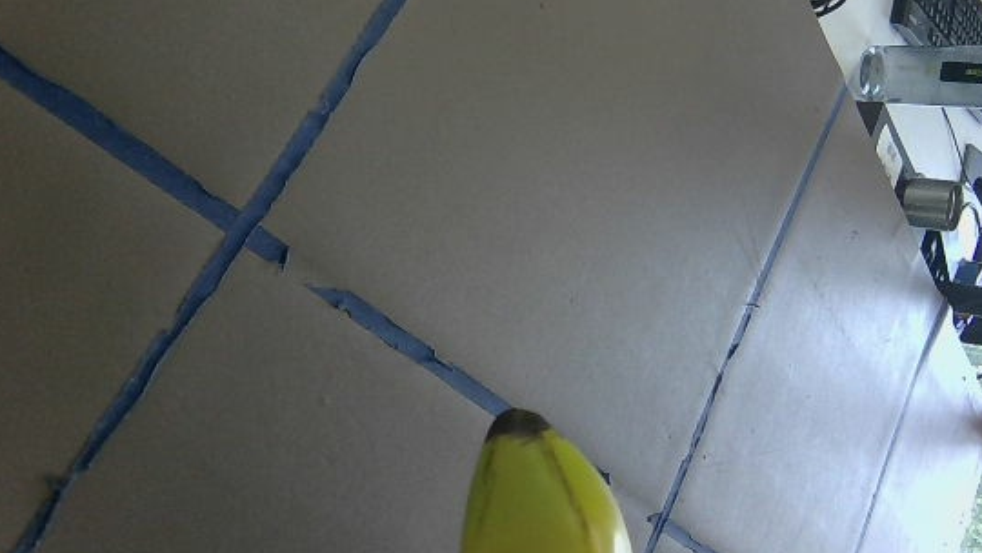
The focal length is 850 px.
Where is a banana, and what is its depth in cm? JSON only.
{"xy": [546, 539], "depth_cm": 15.1}
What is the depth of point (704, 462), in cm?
63.0
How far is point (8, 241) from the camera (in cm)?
27.7
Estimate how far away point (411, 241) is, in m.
0.402
